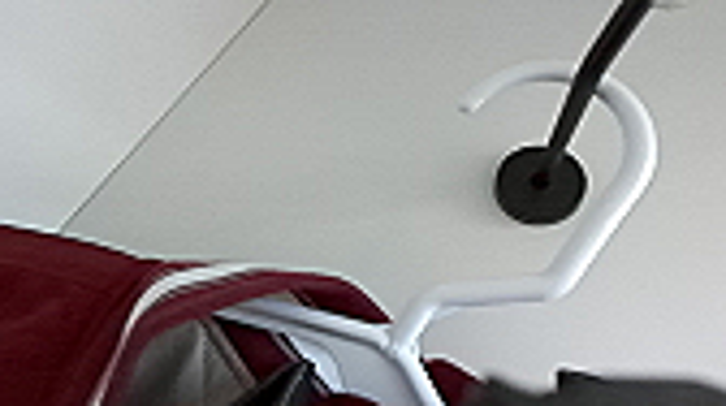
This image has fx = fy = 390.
From the point at x=637, y=222, how far is the peg at x=542, y=187? (Unit: cm) A rough figure will do. Don't use digits.
Answer:
six centimetres
Say the depth of the point at x=41, y=174. (Unit: cm) A rough figure will do. Don't use digits.
Answer:
twenty-seven centimetres
From this vantage point, how far off is the peg at x=542, y=187? (Unit: cm) A rough figure will do. Don't use digits.
Answer:
twenty-four centimetres
